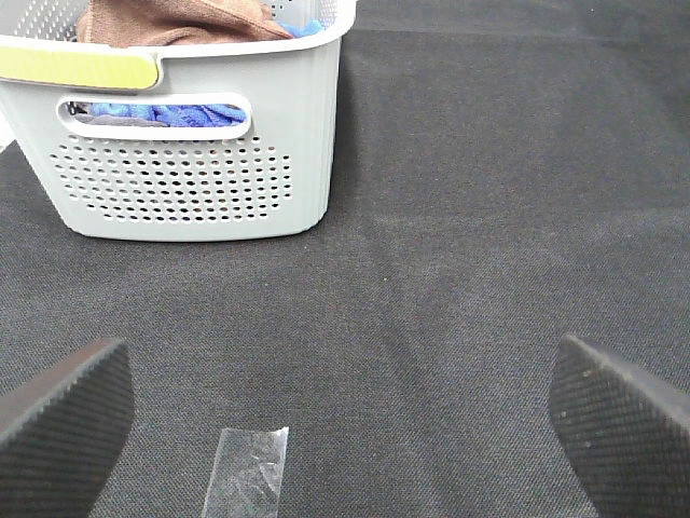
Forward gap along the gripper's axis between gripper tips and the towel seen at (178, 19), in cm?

40.2 cm forward.

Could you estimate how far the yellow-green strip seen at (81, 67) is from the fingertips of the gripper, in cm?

24.2 cm.

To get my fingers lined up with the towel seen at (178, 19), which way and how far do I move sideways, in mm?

Around 137 mm to the left.

